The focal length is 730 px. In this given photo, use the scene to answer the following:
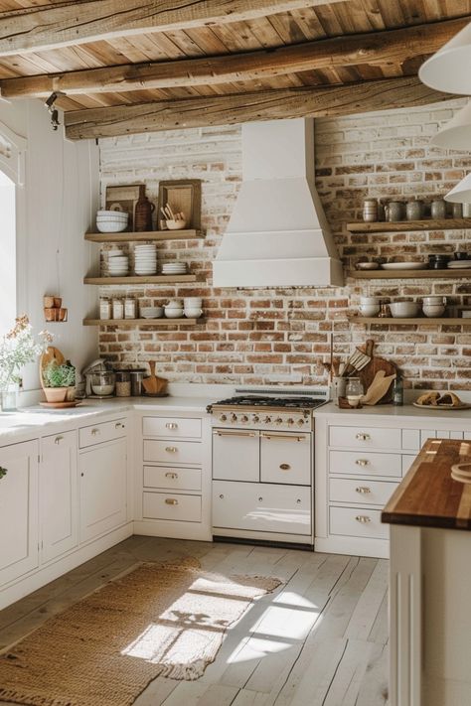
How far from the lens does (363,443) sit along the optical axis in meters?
4.54

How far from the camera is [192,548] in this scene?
4.75m

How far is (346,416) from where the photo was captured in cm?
455

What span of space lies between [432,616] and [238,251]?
11.2ft

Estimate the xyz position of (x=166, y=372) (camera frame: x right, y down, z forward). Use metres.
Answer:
(-0.54, 0.15, 5.66)

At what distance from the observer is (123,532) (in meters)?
4.95

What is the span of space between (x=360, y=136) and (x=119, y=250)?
2.03 m

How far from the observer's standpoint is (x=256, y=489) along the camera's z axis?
477 centimetres

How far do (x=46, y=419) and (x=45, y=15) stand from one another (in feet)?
7.15

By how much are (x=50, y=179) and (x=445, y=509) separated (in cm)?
406

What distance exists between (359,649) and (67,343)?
3.16 m

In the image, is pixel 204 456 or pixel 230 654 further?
pixel 204 456

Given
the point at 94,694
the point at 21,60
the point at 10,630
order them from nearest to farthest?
the point at 94,694 < the point at 10,630 < the point at 21,60

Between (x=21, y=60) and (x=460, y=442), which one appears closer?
(x=460, y=442)

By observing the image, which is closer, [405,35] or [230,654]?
[230,654]

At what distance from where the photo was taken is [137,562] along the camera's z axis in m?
4.46

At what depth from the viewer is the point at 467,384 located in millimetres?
4910

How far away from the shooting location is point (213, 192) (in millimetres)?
5477

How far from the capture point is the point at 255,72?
13.8ft

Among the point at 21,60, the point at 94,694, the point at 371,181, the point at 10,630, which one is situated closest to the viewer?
the point at 94,694

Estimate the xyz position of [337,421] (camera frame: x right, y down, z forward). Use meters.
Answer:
(0.64, 0.43, 4.59)

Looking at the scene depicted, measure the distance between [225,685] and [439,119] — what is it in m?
3.80

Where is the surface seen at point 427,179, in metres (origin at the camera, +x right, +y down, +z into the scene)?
(1.31, -1.18, 4.97)
